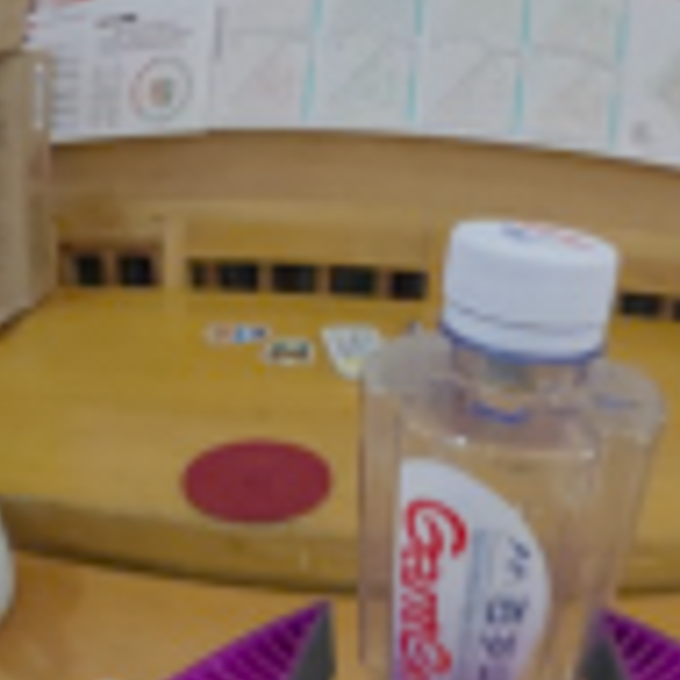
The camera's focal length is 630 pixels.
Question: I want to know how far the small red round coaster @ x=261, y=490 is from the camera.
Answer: 35.3 cm

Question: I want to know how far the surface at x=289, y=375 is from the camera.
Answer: 51.4 cm

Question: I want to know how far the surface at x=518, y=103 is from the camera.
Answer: 68.2 cm

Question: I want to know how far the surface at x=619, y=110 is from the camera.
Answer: 66.7 cm

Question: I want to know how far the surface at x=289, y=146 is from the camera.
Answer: 74.2 cm

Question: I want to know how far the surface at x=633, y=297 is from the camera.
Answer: 74.7 cm

